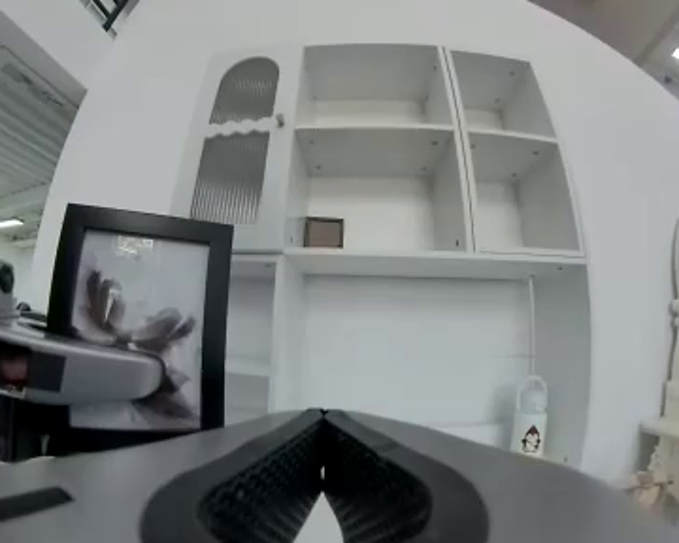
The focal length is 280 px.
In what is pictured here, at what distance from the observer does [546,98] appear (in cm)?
62.2

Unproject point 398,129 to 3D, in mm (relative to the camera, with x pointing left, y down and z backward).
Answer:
(-144, -341, -638)

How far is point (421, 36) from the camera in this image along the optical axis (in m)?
1.015

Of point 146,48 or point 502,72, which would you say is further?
point 146,48

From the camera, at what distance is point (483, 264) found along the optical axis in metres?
0.614

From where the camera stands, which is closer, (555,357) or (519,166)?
(555,357)

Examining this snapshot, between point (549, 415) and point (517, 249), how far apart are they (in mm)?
462

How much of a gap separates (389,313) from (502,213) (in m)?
0.476

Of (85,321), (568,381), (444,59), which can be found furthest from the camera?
(444,59)

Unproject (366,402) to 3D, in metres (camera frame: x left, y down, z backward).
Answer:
(-0.080, 0.372, -0.764)

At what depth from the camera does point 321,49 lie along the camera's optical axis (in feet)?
2.350

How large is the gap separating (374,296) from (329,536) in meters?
0.713

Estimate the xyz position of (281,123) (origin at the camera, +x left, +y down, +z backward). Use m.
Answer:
(0.137, -0.358, -0.636)

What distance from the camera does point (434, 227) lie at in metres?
0.807

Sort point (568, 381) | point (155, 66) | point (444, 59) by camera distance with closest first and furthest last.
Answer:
point (568, 381) → point (444, 59) → point (155, 66)

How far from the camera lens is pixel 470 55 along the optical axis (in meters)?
0.675

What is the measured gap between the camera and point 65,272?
0.439ft

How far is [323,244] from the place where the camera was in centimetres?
82.2

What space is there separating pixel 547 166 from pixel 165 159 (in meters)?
1.305

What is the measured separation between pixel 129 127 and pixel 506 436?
1.874 metres

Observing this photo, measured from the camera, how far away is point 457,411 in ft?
2.424

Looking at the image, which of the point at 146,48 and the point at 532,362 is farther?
the point at 146,48

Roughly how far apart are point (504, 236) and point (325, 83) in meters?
0.753
